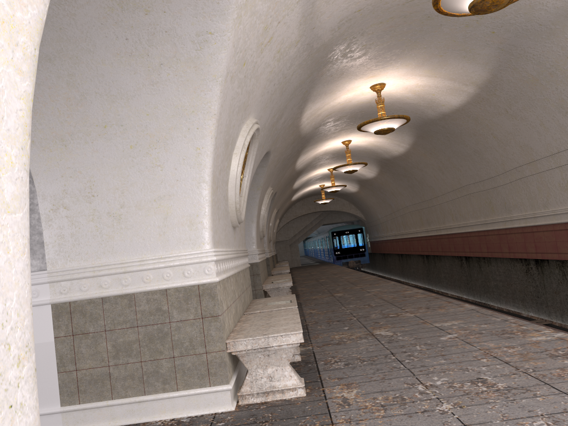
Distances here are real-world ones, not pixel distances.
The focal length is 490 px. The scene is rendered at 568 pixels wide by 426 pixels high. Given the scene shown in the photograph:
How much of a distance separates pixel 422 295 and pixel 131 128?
6.67 meters

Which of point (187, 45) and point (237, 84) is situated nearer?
point (187, 45)

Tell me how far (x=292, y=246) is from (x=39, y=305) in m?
27.1

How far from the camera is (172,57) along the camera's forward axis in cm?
339

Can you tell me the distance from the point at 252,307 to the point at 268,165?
377cm

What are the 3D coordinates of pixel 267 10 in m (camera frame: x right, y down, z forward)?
(-0.13, -1.60, 3.89)

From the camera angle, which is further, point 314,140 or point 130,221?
point 314,140

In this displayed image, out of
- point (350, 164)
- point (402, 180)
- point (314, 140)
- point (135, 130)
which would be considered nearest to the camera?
point (135, 130)

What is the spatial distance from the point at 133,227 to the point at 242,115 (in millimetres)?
1648

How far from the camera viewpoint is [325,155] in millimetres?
15603

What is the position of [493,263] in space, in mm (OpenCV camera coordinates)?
(5255, 1260, 12346)

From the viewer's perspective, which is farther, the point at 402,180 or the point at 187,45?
the point at 402,180

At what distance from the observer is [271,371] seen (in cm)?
389

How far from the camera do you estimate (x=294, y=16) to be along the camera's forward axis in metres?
4.63

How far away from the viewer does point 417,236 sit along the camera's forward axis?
18479mm

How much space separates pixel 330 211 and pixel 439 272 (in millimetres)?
12533

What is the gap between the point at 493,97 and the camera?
8.77 meters

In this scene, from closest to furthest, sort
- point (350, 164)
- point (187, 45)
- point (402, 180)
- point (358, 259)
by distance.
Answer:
point (187, 45), point (350, 164), point (402, 180), point (358, 259)

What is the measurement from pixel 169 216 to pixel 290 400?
1.70 m

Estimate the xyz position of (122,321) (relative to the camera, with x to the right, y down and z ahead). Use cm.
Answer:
(-124, 83, 378)

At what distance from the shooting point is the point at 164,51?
11.0 ft

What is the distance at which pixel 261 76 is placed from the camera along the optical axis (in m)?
4.88

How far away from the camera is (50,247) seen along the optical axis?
383 centimetres
